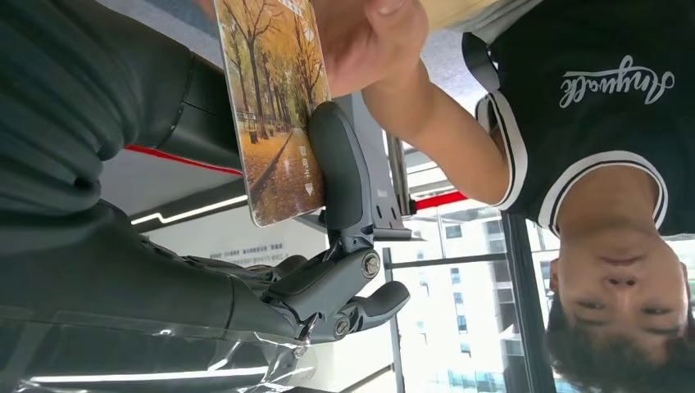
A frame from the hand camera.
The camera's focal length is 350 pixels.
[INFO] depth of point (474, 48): 86 centimeters
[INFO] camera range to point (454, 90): 279 centimeters
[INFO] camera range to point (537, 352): 368 centimeters
